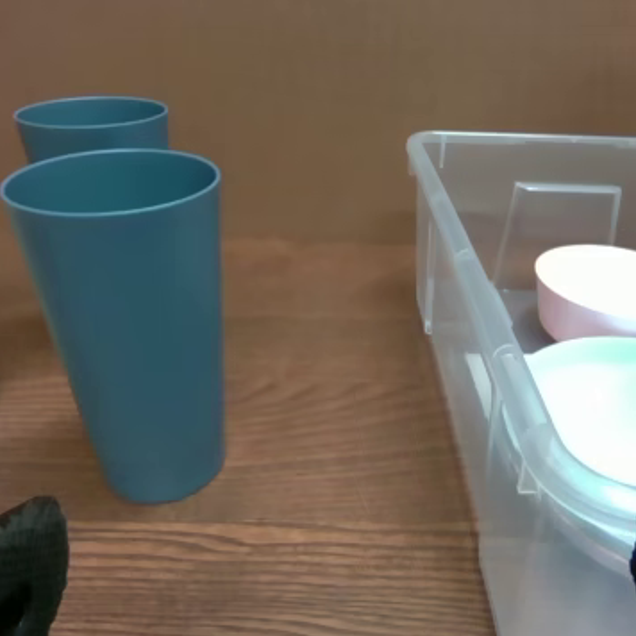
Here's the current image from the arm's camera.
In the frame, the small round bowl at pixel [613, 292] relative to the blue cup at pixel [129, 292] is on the right.
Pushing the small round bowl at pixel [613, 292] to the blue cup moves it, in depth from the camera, closer
